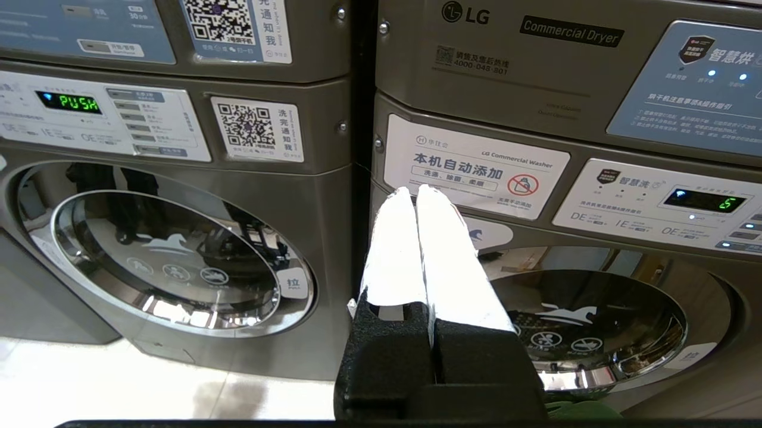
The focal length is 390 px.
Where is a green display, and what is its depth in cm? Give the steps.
Location: (62, 101)
Edges: (39, 99), (98, 105)
Size in pixels = √((98 − 39)² + (105 − 99)²) = 59 px
True size ≈ 6.9 cm
Depth = focal length × true size ÷ size in pixels = 390 × 6.9 ÷ 59 = 45.6 cm
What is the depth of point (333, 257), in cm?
67.1
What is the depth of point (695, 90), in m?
0.320
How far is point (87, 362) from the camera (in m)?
1.154
